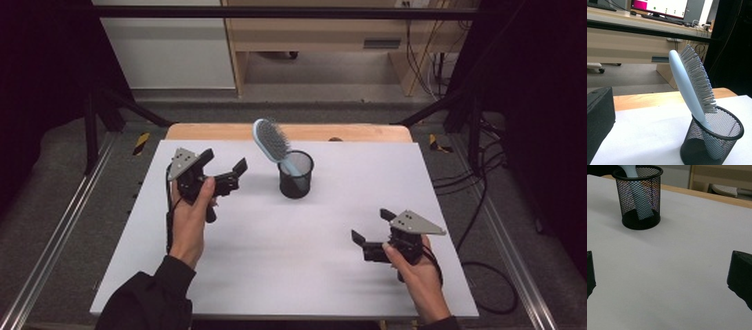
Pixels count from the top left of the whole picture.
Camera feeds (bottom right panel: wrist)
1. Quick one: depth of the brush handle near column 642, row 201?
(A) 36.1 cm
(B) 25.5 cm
(B)
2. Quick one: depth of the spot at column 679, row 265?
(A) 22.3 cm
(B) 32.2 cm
(A)
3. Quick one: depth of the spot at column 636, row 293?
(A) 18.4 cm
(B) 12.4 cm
(A)
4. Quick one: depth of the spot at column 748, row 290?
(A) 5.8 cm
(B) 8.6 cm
(B)
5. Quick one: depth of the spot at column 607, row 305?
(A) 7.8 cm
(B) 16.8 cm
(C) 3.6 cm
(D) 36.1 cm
(B)
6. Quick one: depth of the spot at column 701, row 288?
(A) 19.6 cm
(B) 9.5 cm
(A)
